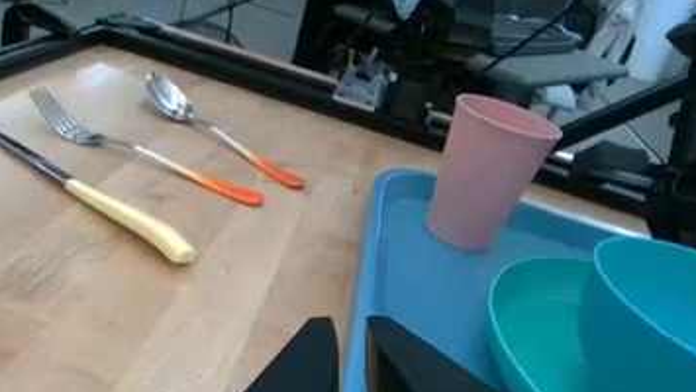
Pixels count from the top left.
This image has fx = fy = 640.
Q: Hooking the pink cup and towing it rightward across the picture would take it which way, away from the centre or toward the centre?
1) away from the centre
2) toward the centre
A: 1
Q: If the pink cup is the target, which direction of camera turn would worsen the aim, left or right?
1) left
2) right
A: 1
